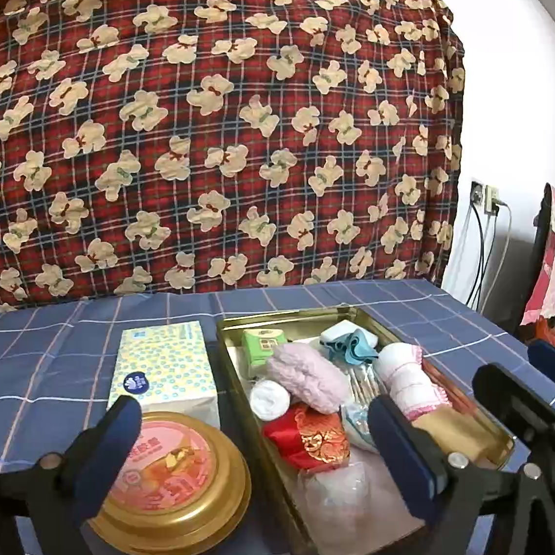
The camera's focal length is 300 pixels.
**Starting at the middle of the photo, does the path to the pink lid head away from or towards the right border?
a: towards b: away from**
b

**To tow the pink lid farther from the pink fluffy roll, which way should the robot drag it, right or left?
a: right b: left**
b

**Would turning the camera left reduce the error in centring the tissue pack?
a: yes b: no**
a

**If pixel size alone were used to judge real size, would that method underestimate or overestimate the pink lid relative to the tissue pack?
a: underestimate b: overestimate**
b

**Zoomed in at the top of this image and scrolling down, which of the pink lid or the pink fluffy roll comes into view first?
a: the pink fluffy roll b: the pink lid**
a

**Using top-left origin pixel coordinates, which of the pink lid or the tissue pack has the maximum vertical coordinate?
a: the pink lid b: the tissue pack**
a

